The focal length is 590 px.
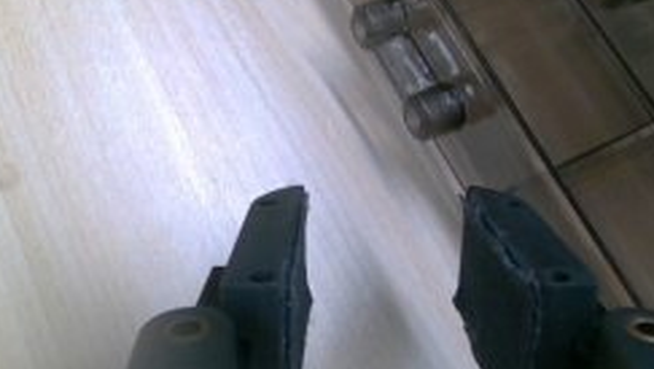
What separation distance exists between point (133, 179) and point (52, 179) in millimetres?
17

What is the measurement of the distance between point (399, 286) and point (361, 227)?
0.052 feet

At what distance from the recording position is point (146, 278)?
0.121 metres

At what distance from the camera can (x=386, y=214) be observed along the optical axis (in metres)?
0.137

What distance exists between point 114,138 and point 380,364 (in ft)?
0.252

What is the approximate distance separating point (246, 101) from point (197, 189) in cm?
2.6

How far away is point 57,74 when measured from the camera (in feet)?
0.444

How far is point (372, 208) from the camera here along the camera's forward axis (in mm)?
137

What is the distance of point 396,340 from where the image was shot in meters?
0.125

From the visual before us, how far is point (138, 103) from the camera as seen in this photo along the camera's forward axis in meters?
0.136

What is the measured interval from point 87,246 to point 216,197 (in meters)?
0.029

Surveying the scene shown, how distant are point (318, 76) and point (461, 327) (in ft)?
0.228

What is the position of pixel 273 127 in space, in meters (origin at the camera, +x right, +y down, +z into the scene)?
(-0.013, -0.013, 0.140)

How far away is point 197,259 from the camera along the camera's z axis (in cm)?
12.5

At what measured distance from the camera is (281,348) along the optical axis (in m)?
0.071

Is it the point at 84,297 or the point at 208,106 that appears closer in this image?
the point at 84,297

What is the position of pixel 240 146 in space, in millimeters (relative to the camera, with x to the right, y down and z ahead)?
(-20, -9, 137)

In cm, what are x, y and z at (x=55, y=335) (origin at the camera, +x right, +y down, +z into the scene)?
(-5.3, 2.9, 11.4)

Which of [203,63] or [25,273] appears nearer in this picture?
[25,273]

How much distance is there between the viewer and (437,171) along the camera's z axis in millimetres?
143
